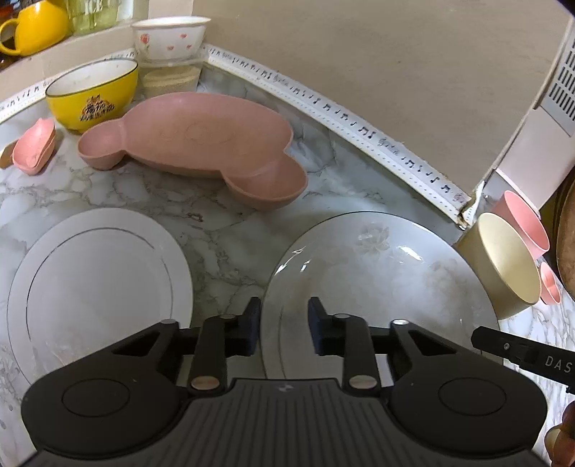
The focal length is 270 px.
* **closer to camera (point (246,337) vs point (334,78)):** point (246,337)
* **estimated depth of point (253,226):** 224 millimeters
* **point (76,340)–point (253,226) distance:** 168 millimeters
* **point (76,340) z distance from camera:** 132 millimeters
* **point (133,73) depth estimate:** 236 millimeters
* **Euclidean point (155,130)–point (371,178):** 245 millimeters
